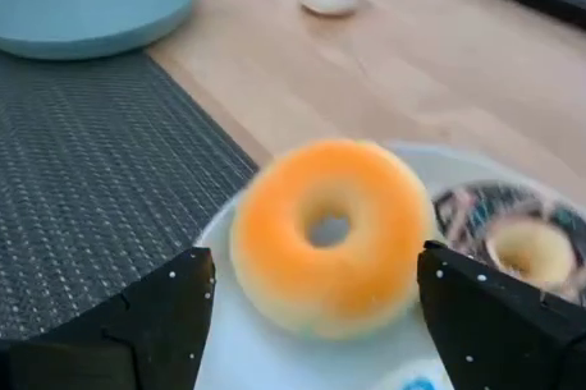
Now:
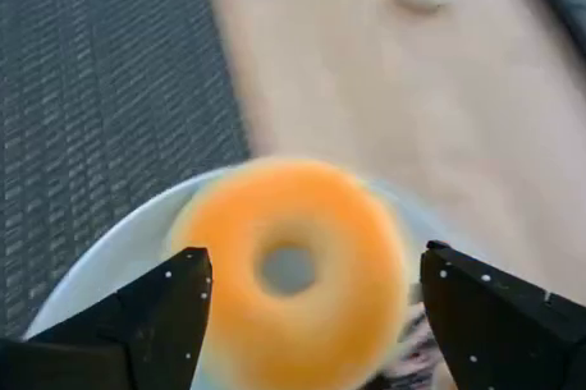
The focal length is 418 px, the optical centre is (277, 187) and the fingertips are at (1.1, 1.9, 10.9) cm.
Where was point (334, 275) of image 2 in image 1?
[367, 220]
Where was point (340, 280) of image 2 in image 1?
[372, 223]
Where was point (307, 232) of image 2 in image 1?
[339, 194]
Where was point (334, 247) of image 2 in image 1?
[363, 199]
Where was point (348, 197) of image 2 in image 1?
[364, 157]
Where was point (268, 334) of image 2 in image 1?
[324, 275]
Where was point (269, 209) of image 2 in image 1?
[303, 185]
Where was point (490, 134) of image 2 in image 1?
[453, 74]
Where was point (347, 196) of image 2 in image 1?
[362, 156]
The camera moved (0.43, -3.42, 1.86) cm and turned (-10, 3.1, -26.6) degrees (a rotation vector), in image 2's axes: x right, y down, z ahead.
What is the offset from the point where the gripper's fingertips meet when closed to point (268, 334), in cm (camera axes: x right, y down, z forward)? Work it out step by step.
Same point in image 1: (324, 275)
Lens distortion: small
Corrected for the turn = (324, 275) rotated by (10, -3.1, 26.6) degrees = (274, 209)
Disparity in y = 209 - 334 = -125 px
Pixels from centre = 209 - 187 = 22 px
Depth = (focal length * move down - pixels from centre * move ahead) / disparity = (418 * (-3.42) - 22 * 1.86) / (-125) = (-1429.56 - 40.92) / (-125) = -1470.48 / (-125) = 11.8 cm
Right of the camera = (x - centre x) * depth / focal length = (268 - 277) * 11.8 / 418 = -0.3 cm
Down from the camera = (y - centre y) * depth / focal length = (334 - 187) * 11.8 / 418 = 4.1 cm
From the fingertips = (right, down, depth) - fingertips = (-0.3, 4.1, 11.8) - (1.1, 1.9, 10.9) = (-1.4, 2.2, 0.9) cm
Between the fingers? no
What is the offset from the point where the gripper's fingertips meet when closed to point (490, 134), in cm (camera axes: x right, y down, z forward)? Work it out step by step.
Same point in image 1: (453, 74)
Lens distortion: small
Corrected for the turn = (453, 74) rotated by (10, -3.1, 26.6) degrees = (484, 88)
Disparity in y = 88 - 134 = -46 px
Pixels from centre = 88 - 187 = -99 px
Depth = (focal length * move down - pixels from centre * move ahead) / disparity = (418 * (-3.42) - (-99) * 1.86) / (-46) = (-1429.56 - (-184.14)) / (-46) = -1245.42 / (-46) = 27.1 cm
Right of the camera = (x - centre x) * depth / focal length = (490 - 277) * 27.1 / 418 = 13.8 cm
Down from the camera = (y - centre y) * depth / focal length = (134 - 187) * 27.1 / 418 = -3.4 cm
From the fingertips = (right, down, depth) - fingertips = (13.8, -3.4, 27.1) - (1.1, 1.9, 10.9) = (12.7, -5.3, 16.2) cm
Between the fingers? no
